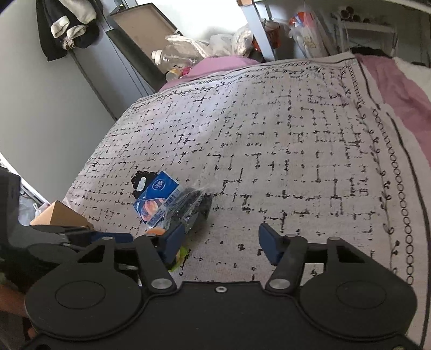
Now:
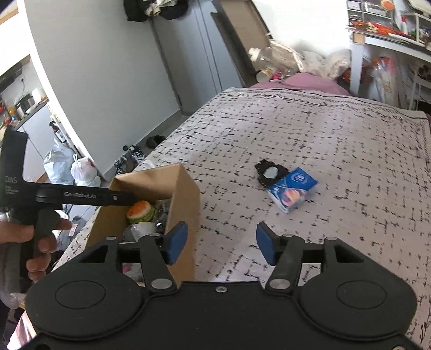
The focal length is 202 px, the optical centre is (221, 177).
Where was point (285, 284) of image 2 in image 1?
on the gripper
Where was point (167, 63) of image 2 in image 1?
[96, 89]
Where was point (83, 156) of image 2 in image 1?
[42, 202]
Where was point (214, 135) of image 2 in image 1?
[113, 156]
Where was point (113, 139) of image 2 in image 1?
[64, 179]
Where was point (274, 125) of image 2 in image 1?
[165, 126]
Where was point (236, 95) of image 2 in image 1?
[139, 105]
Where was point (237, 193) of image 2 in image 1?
[120, 214]
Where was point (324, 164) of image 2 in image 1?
[200, 156]
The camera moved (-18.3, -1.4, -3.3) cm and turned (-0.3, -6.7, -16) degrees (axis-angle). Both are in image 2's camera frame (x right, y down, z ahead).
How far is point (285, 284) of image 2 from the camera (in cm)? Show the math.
In image 1: it moves with the camera, so can't triangulate
Depth by eye ≈ 5.6 cm
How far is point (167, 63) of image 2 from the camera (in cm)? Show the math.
In image 1: (96, 89)
Lens distortion: too large to triangulate
Depth by eye ≈ 145.7 cm
